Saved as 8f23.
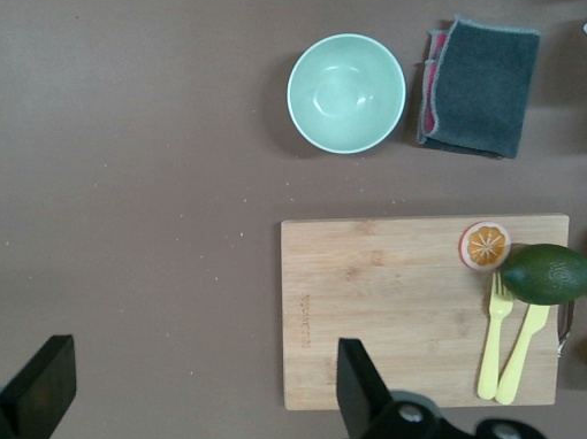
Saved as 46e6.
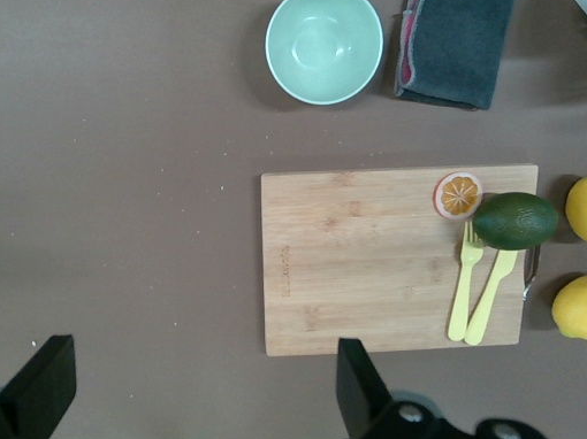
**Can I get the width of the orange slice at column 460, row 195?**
5.8 centimeters.

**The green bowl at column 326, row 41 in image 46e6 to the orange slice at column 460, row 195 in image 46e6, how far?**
24.1 centimeters.

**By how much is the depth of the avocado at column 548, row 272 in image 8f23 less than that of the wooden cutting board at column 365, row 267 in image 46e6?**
9.2 centimeters.

